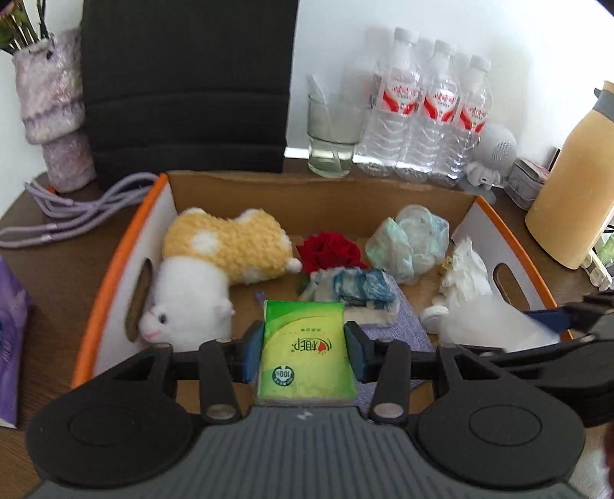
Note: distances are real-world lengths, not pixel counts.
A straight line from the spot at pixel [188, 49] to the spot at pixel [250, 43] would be 7cm long.
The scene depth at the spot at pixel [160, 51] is 21cm.
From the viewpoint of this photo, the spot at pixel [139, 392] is 6cm away.
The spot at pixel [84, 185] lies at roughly 32cm from the camera.
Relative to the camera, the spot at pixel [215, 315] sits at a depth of 17cm.
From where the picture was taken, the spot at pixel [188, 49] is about 22cm away.
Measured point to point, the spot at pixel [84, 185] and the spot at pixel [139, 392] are 41cm apart.
